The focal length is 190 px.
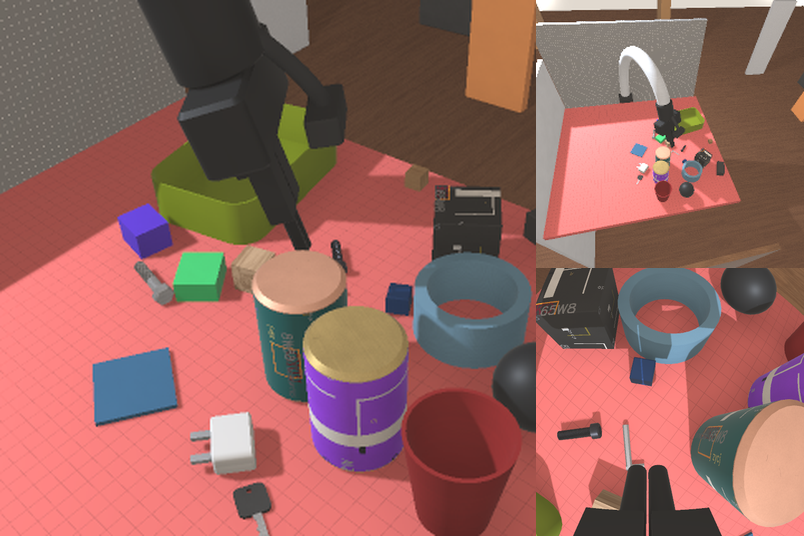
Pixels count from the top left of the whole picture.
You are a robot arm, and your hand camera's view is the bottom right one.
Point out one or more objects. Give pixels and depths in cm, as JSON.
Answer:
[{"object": "bolt", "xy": [581, 433], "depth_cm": 17.1}, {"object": "can", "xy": [764, 459], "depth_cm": 8.5}, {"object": "hex key", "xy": [628, 447], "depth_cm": 18.0}, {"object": "ball", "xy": [748, 289], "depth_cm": 16.6}, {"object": "cube", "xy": [642, 371], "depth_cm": 17.6}, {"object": "box", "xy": [579, 308], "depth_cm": 12.4}]

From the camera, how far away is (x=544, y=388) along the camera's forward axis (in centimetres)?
18.3

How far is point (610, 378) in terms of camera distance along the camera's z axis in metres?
0.193

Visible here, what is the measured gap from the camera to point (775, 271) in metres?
0.362

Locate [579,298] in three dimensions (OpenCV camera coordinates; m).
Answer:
(-0.070, -0.082, 0.125)

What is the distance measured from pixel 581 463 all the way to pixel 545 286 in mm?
177

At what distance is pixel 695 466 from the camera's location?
0.558ft

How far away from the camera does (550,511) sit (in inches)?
6.03

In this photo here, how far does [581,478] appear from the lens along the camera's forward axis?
17.5cm

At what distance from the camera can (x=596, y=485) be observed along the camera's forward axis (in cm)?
17.6

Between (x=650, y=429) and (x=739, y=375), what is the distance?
11.5 cm

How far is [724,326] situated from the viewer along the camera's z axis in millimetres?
216

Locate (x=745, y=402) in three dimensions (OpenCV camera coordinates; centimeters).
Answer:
(8.5, 0.0, 20.5)
